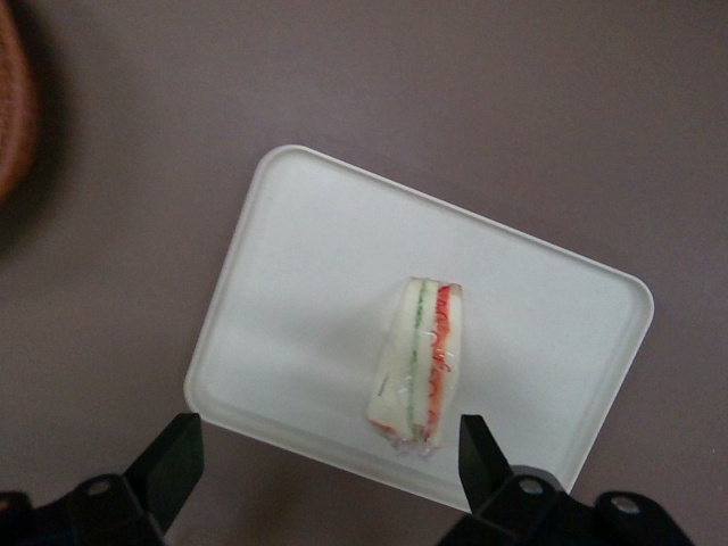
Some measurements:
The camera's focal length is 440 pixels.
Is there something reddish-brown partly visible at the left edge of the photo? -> Yes, part of a reddish-brown object shows at the upper left edge.
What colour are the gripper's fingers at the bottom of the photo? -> The gripper's fingers are black.
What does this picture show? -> A wrapped sandwich with green and red filling lies on a white rectangular tray on a greyish-brown surface, with black gripper fingers at the bottom and part of a reddish-brown object at the upper left.
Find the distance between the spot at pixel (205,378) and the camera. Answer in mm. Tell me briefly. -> The spot at pixel (205,378) sits about 405 mm away.
